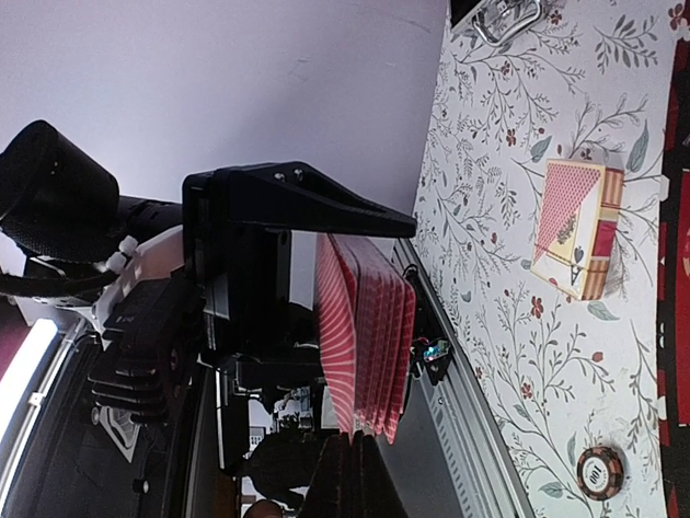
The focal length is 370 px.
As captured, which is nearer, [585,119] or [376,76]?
[585,119]

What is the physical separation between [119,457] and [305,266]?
426.7 centimetres

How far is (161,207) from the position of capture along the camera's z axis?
0.195m

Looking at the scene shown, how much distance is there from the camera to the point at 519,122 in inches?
12.17

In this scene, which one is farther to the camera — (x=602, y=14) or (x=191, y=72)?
(x=191, y=72)

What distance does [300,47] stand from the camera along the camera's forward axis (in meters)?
0.518

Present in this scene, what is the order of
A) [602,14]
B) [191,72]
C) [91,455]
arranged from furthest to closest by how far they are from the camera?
[91,455], [191,72], [602,14]

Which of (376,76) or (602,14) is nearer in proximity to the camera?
(602,14)

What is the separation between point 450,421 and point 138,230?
1.387 ft

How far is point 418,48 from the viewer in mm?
536

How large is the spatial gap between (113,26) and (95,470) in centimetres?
427.5

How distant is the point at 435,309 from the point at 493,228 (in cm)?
18.8

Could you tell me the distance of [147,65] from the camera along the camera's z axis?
0.491 m

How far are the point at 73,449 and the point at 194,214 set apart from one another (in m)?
4.212

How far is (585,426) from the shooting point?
215mm

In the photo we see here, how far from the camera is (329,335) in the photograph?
0.507ft

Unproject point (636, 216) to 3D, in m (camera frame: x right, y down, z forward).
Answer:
(0.182, -0.027, 0.183)

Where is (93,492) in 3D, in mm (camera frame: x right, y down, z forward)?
(-2595, 2403, 2720)

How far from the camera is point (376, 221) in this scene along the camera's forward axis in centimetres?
15.4

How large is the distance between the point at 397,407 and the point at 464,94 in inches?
16.30

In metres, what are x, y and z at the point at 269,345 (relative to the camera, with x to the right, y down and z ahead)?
(-0.038, 0.044, 0.184)

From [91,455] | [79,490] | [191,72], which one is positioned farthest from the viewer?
[91,455]

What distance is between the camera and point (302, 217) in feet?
0.494
